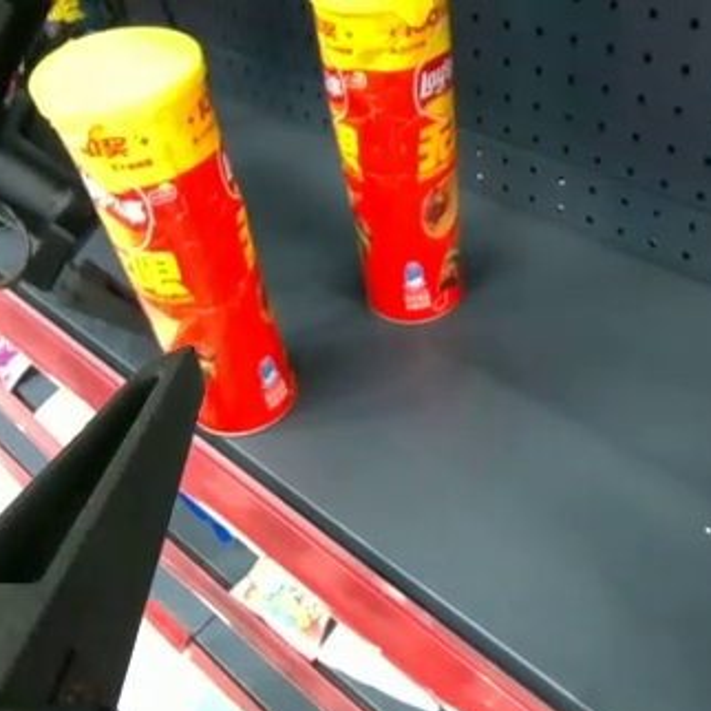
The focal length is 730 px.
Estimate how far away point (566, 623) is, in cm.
33.4
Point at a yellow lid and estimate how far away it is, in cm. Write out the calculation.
Location: (118, 69)
Endpoints: (29, 88), (201, 58)
Size in the image = √((201 - 29)² + (88 - 58)²) = 175 px
True size ≈ 6.6 cm
Distance = focal length × true size / size in the image = 730 × 6.6 / 175 = 27.5 cm
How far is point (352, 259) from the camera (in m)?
0.527
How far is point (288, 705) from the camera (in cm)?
111.9
